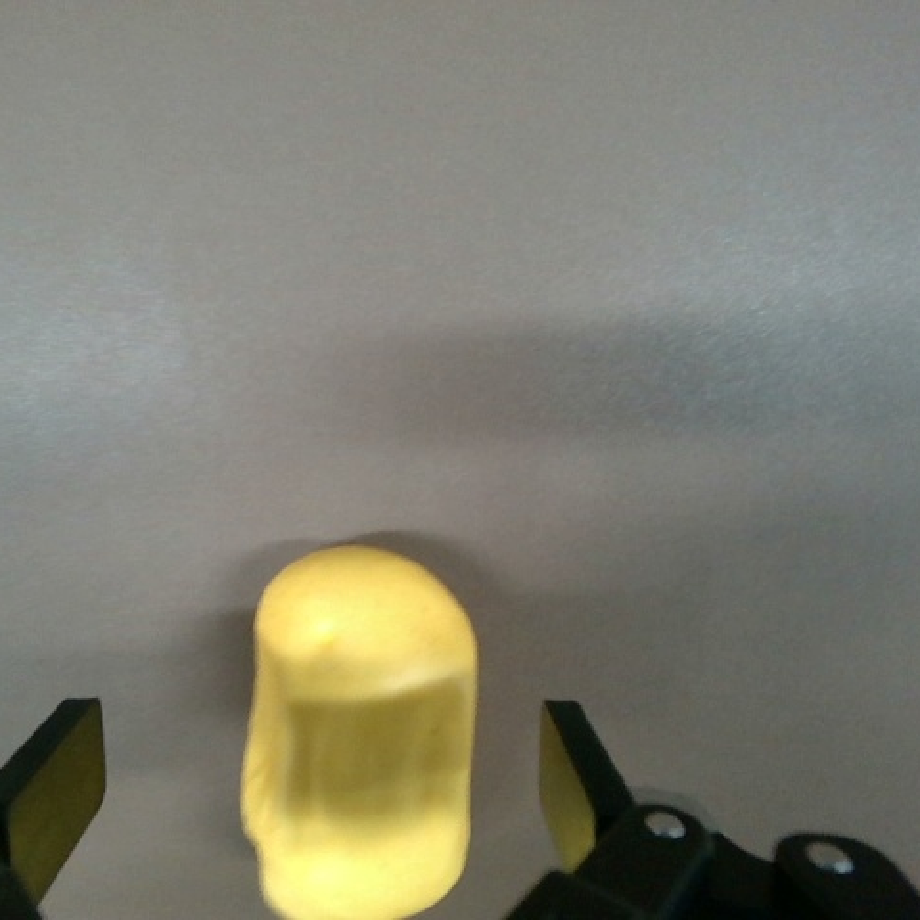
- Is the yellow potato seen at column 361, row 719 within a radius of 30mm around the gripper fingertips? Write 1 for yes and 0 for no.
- 1
